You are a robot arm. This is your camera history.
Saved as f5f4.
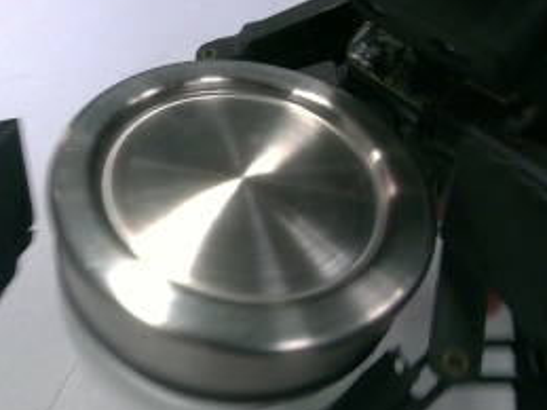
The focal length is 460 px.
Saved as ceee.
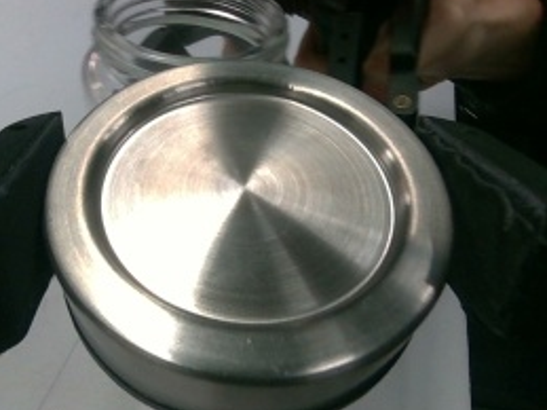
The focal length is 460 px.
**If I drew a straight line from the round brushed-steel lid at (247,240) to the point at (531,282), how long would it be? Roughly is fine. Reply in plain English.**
Measured in 3D, the distance from the round brushed-steel lid at (247,240) to the point at (531,282) is 0.05 m.

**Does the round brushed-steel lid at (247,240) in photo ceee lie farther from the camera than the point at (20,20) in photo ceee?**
Nope.

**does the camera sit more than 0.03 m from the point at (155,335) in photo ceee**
Yep.

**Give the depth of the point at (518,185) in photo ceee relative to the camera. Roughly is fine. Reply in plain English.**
The estimated depth of the point at (518,185) in photo ceee from the camera is 0.08 m.

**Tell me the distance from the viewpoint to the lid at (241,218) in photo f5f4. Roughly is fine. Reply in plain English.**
The lid at (241,218) in photo f5f4 has a depth from the camera of 0.08 m.

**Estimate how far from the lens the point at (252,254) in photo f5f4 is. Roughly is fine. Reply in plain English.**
Measured from the camera, the point at (252,254) in photo f5f4 is 0.08 m away.

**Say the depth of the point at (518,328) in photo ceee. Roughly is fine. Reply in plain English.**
In camera coordinates, the point at (518,328) in photo ceee has a depth of 0.08 m.

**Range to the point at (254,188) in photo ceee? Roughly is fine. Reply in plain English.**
The camera is separated from the point at (254,188) in photo ceee by 0.08 m.

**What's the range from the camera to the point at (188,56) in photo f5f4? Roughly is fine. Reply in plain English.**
Measured from the camera, the point at (188,56) in photo f5f4 is 0.36 m away.

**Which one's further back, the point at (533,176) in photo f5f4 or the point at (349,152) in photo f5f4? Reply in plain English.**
Of the point at (533,176) in photo f5f4 and the point at (349,152) in photo f5f4, the one sitting further away is the point at (349,152) in photo f5f4.

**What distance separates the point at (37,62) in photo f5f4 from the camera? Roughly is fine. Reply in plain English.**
The depth of the point at (37,62) in photo f5f4 is 0.33 m.

